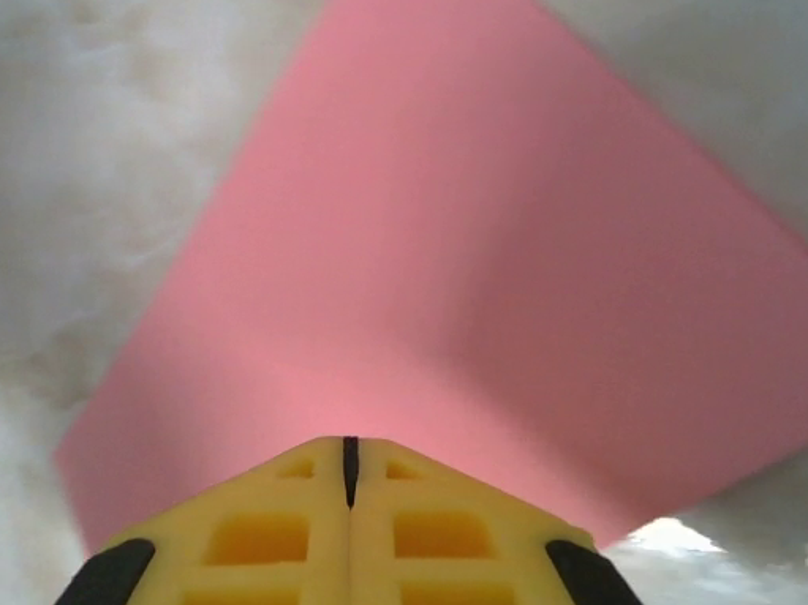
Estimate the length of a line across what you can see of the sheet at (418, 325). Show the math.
True span ≈ 10.5 cm
Edges: (216, 201), (699, 498)
Span in pixels = sqrt((699 - 216)^2 + (498 - 201)^2) = 567 px
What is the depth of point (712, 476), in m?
0.087
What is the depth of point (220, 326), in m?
0.147
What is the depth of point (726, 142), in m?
0.080
